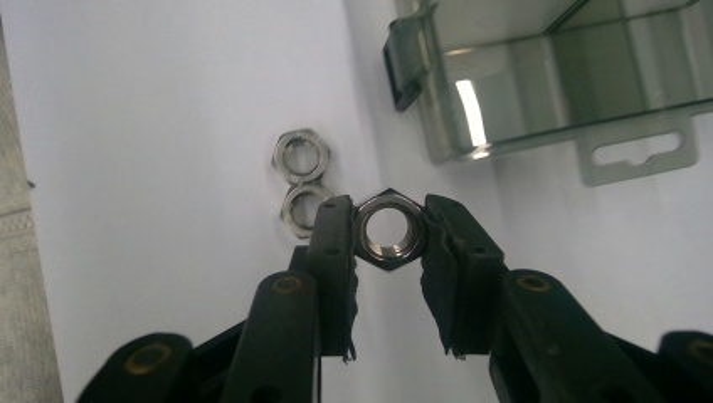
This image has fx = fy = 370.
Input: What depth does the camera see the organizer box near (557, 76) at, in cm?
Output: I'd estimate 15.8 cm.
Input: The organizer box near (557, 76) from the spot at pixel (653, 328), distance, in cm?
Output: About 11.9 cm, straight-line.
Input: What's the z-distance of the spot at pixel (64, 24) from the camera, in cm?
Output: I'd say 15.0 cm.
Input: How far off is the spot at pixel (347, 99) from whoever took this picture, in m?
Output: Close to 0.156 m.
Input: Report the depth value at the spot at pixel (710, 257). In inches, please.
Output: It's 6.4 in away.
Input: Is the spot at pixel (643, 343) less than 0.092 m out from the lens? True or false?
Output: false
